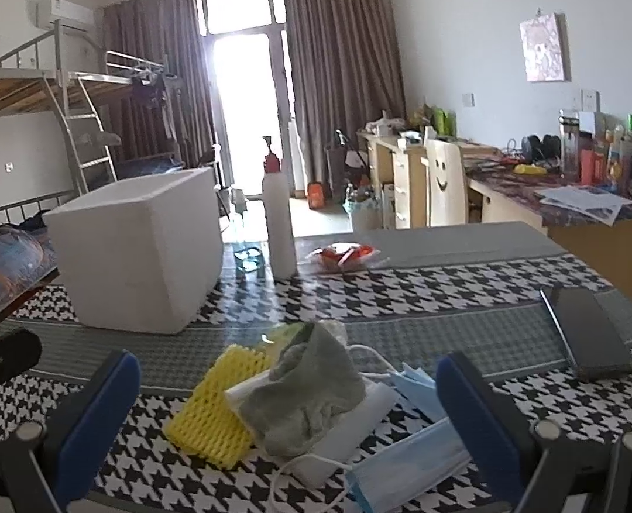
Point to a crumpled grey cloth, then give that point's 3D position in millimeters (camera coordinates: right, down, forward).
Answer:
(316, 396), at (2, 111, 268)

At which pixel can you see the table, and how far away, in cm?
(577,406), 22.6 cm

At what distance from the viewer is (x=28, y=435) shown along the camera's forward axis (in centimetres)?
5.4

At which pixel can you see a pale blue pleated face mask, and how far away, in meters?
(409, 466), 0.187 meters

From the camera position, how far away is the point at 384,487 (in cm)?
17.8

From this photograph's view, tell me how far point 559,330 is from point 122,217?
47.3cm

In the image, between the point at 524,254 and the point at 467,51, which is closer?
the point at 524,254

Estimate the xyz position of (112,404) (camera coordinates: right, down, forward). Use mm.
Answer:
(-54, 41, 80)

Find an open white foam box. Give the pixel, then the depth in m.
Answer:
[140,251], 0.348 m

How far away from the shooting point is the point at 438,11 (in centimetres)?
211.3

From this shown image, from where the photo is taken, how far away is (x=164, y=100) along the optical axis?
305.4cm

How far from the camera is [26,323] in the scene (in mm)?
409

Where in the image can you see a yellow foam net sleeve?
[210, 414]

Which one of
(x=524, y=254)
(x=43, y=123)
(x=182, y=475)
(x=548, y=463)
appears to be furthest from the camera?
(x=43, y=123)

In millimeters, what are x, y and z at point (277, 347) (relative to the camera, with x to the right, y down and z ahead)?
(-34, 81, 312)

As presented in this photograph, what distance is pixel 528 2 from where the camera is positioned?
1114mm

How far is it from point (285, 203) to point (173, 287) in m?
0.187

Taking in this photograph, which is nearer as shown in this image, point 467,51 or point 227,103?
point 467,51

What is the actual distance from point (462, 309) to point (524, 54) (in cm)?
161.5

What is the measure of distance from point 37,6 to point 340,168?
3.516 metres

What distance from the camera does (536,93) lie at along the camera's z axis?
1308 mm

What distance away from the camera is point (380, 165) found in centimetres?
270.2

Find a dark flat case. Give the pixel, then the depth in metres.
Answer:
(587, 331), 0.291 metres
